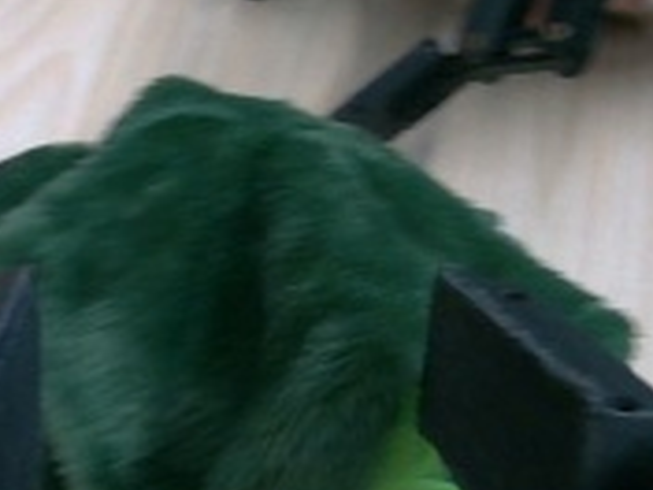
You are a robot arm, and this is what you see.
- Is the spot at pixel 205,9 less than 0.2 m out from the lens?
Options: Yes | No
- No
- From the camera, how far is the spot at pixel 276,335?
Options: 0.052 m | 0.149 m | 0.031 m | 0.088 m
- 0.149 m
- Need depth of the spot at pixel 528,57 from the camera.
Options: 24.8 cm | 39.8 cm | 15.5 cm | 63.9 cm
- 24.8 cm
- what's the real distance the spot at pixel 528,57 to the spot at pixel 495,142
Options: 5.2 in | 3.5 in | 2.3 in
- 2.3 in
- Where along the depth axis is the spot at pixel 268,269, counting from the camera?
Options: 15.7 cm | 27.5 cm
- 15.7 cm
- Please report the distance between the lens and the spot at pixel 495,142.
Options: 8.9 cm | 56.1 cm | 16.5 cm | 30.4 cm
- 30.4 cm
